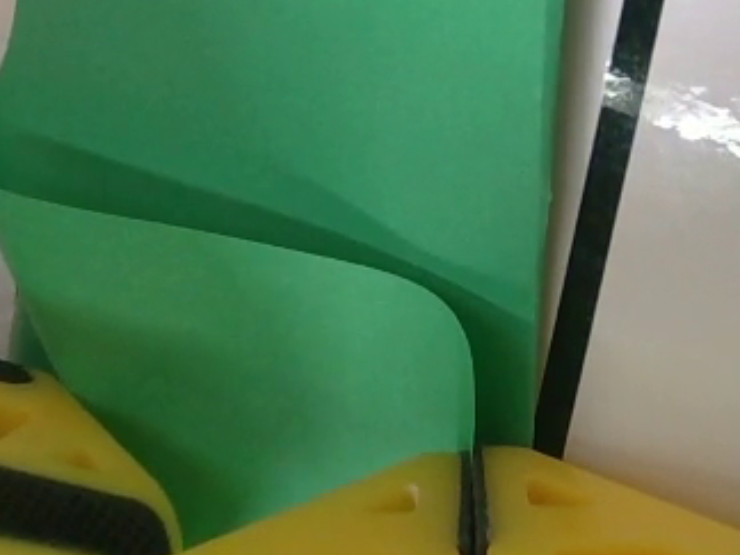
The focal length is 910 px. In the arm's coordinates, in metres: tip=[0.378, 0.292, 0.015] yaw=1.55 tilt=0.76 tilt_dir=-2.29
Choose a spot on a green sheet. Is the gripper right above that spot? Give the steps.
Green sheet: pixel (256, 142)
Going straight down, the gripper lands at: (491, 489)
Error right in the image ≈ -0.034 m
Error up in the image ≈ 0.038 m
Image right, in the arm's axes = (cos(yaw), sin(yaw)) = (cos(1.55), sin(1.55)) = (0.021, 1.000)
Image up, in the arm's axes = (-sin(yaw), cos(yaw)) = (-1.000, 0.021)
Move = error right · image right + error up · image up = -0.034 · (0.021, 1.000) + 0.038 · (-1.000, 0.021) = (-0.039, -0.033) m
Target = tip + move = (0.378, 0.292) + (-0.039, -0.033) = (0.339, 0.259) m
Distance to move = √((-0.039)² + (-0.033)²) = 0.051 m
Lined up (within 0.02 m)? 0.051 ≥ 0.02, so no
